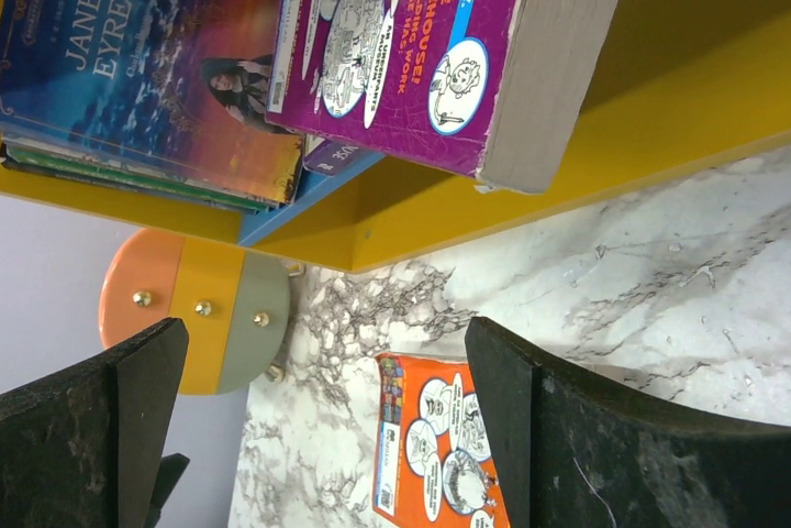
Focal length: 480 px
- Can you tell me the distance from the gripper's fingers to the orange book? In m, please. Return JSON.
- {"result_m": 0.227}
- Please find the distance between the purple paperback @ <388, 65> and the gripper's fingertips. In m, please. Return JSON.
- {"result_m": 0.084}
